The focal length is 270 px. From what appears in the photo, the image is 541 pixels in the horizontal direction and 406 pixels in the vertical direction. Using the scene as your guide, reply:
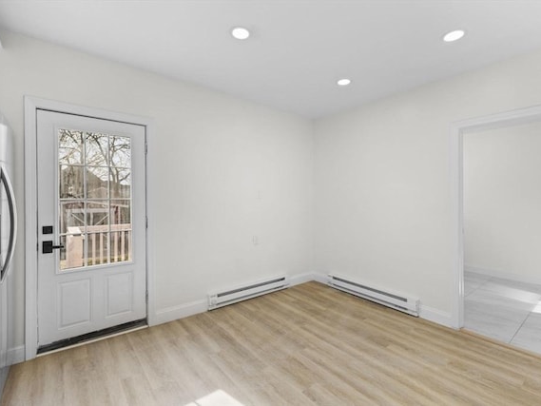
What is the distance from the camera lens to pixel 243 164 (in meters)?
3.56

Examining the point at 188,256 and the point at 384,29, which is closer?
the point at 384,29

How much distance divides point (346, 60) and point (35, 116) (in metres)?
2.79

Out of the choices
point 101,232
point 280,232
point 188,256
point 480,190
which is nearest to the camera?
point 101,232

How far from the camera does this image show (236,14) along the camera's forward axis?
193cm

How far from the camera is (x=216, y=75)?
2.86 metres

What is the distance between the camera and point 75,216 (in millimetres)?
2431

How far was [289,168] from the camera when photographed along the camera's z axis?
412cm

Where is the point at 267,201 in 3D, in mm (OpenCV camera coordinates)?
(-41, -28, 3848)

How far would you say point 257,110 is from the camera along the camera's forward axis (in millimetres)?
3693

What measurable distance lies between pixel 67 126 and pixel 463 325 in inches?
172

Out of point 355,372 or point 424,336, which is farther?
point 424,336

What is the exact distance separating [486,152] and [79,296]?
6215mm

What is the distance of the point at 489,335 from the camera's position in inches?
104

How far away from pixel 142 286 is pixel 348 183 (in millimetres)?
2959

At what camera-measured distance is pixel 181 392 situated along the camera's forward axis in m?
1.89

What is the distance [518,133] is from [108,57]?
585 cm

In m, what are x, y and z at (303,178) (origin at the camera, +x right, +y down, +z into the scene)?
(0.54, -0.40, 4.32)

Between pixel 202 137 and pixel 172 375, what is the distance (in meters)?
2.38

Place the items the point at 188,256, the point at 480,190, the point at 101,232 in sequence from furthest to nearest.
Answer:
the point at 480,190
the point at 188,256
the point at 101,232

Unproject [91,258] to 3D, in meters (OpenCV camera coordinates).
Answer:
(-1.69, 0.52, 2.51)

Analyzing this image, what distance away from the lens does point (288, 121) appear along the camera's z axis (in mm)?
4089

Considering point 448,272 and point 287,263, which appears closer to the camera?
point 448,272
